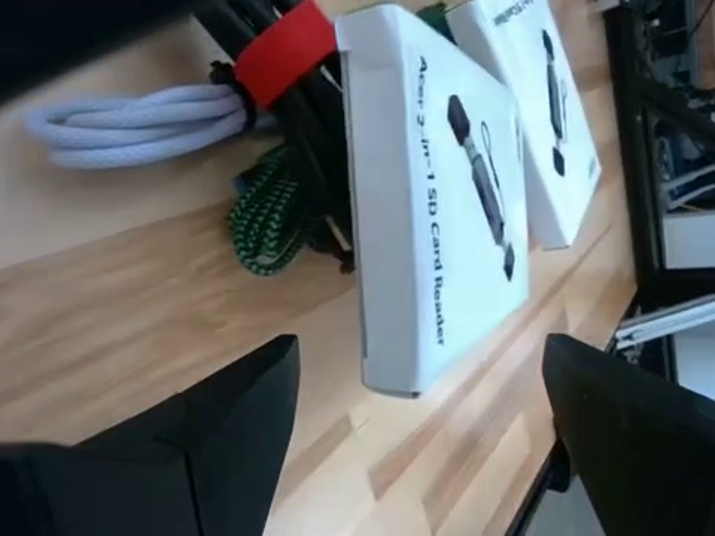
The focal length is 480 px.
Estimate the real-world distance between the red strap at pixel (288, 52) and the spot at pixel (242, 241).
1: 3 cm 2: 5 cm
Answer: 2
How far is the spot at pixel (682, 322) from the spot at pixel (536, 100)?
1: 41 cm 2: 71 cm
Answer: 1
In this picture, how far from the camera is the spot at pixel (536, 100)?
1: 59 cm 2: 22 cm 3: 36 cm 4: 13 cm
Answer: 2
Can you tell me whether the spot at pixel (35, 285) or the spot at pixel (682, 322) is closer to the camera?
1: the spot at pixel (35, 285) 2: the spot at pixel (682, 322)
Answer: 1
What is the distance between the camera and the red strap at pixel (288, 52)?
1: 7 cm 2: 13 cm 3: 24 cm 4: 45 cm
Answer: 2
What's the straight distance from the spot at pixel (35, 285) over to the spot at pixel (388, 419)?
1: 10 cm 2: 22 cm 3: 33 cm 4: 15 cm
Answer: 4
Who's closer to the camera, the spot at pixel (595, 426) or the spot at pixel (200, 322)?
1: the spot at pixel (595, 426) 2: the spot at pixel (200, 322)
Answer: 1
